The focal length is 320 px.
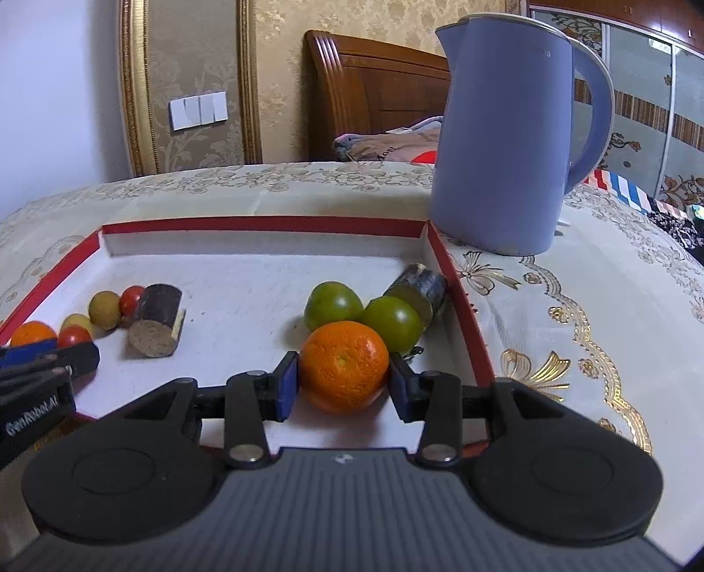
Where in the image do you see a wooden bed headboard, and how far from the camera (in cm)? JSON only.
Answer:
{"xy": [374, 97], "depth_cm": 115.1}

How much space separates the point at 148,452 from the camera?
0.050 metres

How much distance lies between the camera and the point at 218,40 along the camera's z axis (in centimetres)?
72.3

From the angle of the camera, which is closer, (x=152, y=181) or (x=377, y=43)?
(x=152, y=181)

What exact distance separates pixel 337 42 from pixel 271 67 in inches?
11.03

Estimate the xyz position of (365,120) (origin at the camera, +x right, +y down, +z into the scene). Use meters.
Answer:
(0.088, -0.598, 1.142)

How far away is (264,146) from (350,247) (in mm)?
918

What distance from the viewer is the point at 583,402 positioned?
14.7cm

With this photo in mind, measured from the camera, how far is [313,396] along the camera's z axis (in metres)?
0.125

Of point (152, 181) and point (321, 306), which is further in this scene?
point (152, 181)

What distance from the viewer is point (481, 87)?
0.792 feet

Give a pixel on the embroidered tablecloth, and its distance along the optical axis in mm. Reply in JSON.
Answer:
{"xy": [572, 308], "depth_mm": 219}

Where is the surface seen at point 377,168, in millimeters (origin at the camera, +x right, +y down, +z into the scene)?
(56, -178, 510)

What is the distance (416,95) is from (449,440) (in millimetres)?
1567

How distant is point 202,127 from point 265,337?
0.872 metres

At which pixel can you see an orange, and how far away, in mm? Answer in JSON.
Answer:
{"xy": [344, 365], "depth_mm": 124}

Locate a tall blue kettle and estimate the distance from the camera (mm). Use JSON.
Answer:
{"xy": [506, 141], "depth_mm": 250}

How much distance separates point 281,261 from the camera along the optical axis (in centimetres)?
26.7

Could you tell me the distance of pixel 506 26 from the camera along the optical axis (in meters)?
0.196

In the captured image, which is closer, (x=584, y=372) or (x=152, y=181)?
(x=584, y=372)

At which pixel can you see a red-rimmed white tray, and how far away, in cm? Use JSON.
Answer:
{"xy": [264, 225], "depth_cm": 26.7}

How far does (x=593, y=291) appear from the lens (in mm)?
238
